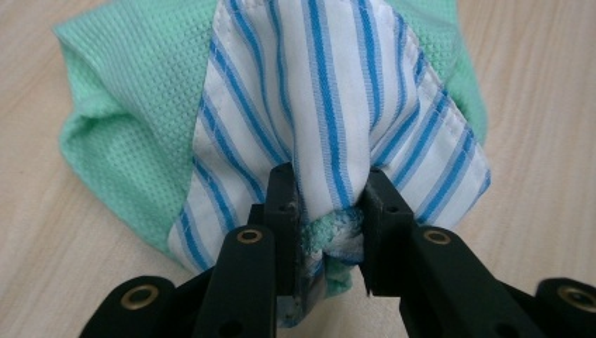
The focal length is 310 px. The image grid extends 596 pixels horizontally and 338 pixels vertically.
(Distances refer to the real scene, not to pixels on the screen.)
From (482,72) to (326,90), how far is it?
10.4 cm

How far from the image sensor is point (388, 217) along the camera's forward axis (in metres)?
0.072

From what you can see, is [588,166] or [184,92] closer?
[184,92]

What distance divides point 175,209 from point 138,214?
0.011 m

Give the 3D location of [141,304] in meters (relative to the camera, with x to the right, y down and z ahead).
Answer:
(-0.028, 0.024, 0.055)

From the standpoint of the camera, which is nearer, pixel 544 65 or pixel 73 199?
pixel 73 199

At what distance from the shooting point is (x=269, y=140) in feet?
0.320

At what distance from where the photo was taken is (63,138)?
10.0 cm

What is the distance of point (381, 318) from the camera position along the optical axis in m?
0.113

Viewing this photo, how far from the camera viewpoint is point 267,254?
6.5 cm

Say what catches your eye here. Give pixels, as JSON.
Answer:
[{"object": "mint-green cloth", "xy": [132, 120]}]

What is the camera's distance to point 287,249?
76mm

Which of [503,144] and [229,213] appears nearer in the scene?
[229,213]

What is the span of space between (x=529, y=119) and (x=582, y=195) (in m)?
0.039

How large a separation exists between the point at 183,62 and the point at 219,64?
0.037ft

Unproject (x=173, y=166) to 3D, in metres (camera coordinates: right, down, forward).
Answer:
(-0.040, -0.001, 0.097)

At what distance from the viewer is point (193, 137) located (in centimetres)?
9.5

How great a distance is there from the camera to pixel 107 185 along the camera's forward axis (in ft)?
0.313
